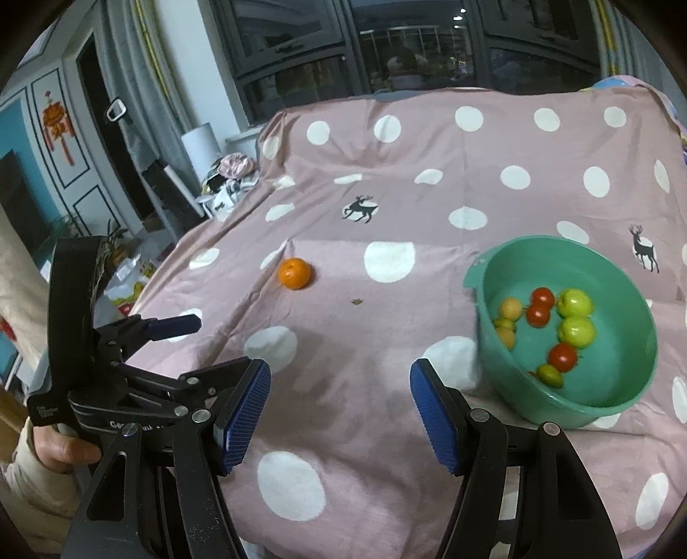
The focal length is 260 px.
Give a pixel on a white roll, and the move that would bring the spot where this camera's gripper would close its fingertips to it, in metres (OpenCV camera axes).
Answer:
(201,145), offset (-0.646, -0.722, 0.830)

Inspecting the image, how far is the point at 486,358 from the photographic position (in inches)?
7.62

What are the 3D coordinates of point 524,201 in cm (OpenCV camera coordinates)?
(34.9, -17.7, 39.3)

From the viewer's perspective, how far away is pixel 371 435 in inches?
8.02

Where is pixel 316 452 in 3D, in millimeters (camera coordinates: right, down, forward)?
(-20, 124, 182)

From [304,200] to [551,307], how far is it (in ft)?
1.669

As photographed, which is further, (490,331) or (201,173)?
(201,173)

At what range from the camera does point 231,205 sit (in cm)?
72.8

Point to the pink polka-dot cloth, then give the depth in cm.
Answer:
(386, 344), 26.9 cm

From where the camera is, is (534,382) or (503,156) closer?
(534,382)

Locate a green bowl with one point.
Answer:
[635,301]

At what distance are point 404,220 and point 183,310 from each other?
0.405 metres

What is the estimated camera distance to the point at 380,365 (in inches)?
9.97

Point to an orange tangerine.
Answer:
(294, 273)

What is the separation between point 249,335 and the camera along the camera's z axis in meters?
0.316

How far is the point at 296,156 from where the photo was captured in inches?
26.00

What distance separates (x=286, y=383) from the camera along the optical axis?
0.264 meters

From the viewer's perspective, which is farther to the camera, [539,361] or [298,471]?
[539,361]

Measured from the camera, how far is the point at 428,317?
0.265m

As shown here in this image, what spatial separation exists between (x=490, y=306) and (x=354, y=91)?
1178 millimetres

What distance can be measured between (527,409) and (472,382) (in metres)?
0.053
